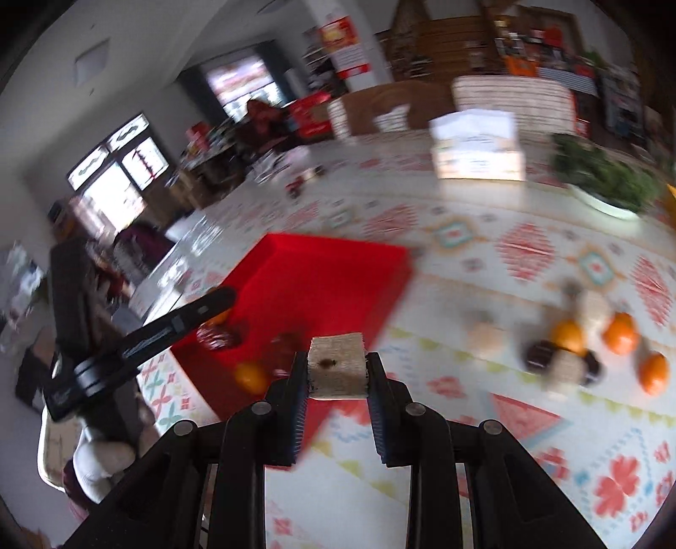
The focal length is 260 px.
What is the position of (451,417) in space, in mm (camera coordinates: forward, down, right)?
(166, 96, 89)

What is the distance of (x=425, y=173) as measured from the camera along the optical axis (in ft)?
1.344

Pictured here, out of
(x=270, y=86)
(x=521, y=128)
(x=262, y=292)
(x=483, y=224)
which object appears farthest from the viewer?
(x=270, y=86)

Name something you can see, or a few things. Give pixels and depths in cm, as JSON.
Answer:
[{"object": "red tray", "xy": [329, 270], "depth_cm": 32.6}]

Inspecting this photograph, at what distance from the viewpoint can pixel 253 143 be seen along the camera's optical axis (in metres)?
3.078

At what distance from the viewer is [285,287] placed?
34.0cm

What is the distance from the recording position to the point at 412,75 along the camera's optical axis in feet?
8.011

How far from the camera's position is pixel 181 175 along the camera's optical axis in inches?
141.73

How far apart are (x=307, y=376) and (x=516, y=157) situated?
15.72 inches

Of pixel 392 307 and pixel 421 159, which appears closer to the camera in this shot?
pixel 392 307

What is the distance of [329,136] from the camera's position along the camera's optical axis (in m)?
2.454

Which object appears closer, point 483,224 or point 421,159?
point 483,224

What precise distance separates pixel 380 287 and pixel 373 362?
16.9cm

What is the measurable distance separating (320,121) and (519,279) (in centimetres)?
285.5

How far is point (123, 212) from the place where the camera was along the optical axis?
348.4 centimetres

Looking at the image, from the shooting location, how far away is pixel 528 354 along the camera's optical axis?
0.148m

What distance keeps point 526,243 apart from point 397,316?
0.586 feet

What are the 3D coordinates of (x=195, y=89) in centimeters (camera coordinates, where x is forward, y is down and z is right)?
(365.4, -430.8, -293.9)
